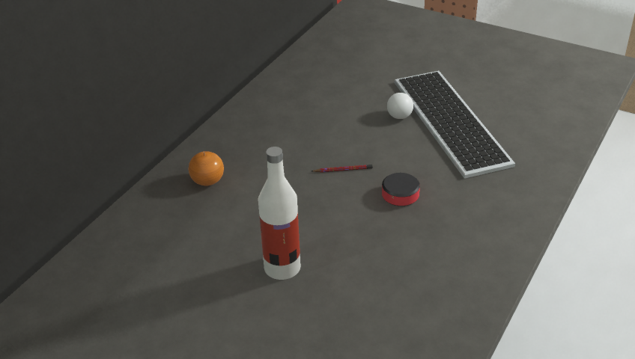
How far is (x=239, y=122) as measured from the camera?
2213 millimetres

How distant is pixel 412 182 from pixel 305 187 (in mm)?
246

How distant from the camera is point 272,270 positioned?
1.77 meters

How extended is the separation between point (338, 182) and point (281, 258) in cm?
33.9

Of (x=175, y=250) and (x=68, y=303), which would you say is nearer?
(x=68, y=303)

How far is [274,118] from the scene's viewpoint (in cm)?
222.2

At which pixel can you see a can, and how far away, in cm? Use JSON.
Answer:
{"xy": [400, 189], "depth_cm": 193.5}

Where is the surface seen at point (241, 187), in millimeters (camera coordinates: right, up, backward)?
(-176, -18, -2010)

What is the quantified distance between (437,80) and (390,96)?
139 millimetres

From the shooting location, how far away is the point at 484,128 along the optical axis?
2143 mm

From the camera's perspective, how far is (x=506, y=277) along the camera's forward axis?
176.6 cm

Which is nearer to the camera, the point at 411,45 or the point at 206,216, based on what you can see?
the point at 206,216

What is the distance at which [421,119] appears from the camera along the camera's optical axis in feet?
7.21

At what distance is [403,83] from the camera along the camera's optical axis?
2.30 meters

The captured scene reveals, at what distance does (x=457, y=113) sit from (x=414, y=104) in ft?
0.38

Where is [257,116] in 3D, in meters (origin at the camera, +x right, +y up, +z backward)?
(-0.155, 0.163, -2.232)

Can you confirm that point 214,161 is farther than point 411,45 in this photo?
No

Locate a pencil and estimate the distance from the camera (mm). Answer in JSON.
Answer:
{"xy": [344, 168], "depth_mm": 2043}

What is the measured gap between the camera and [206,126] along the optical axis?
2.20 m
